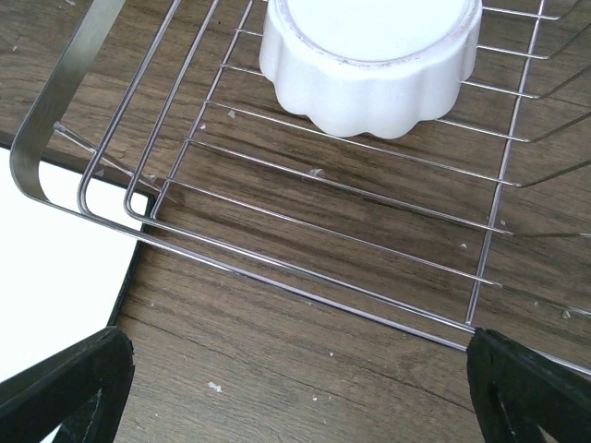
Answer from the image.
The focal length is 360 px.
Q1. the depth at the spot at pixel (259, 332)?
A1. About 226 millimeters

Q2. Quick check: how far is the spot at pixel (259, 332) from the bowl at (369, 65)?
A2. About 167 millimeters

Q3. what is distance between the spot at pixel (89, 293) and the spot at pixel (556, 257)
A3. About 302 millimeters

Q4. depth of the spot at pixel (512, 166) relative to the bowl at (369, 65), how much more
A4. About 56 millimeters

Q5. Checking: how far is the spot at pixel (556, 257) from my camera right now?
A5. About 224 millimeters

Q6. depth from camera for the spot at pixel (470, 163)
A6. About 243 millimeters

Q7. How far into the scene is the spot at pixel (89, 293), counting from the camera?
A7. About 237 millimeters

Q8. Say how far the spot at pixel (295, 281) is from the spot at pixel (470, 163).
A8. About 142 millimeters

